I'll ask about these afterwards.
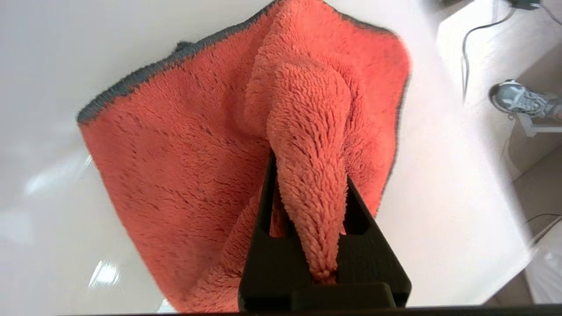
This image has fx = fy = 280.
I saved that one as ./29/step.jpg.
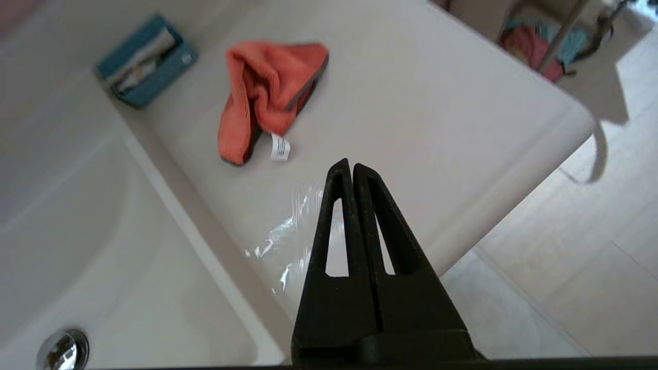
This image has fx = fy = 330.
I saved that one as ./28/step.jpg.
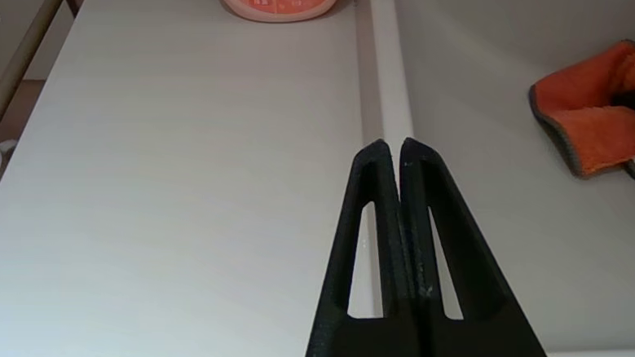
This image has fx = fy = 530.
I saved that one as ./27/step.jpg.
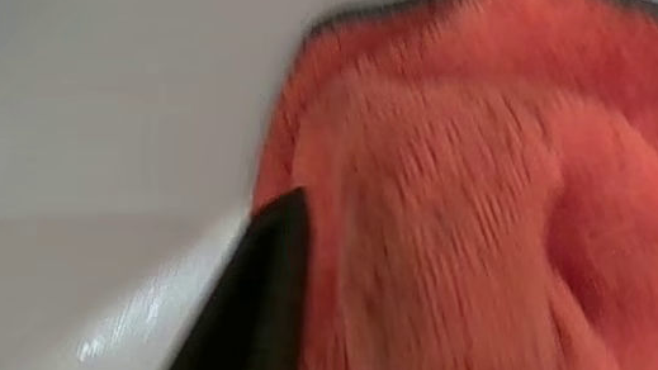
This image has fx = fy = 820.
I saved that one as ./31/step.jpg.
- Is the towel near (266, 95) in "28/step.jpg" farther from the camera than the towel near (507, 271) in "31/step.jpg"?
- Yes.
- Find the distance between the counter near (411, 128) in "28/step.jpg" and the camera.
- About 14.8 inches.
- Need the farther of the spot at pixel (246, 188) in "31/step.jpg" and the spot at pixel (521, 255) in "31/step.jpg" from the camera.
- The spot at pixel (246, 188) in "31/step.jpg".
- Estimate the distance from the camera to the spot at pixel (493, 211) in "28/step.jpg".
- About 13.0 inches.
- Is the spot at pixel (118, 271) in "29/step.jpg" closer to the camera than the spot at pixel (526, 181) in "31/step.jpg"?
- No.
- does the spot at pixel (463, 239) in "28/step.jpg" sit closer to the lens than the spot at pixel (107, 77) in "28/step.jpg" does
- Yes.
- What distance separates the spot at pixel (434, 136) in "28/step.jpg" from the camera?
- About 14.4 inches.
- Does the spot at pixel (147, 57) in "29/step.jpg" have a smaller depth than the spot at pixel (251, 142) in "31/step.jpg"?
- Yes.
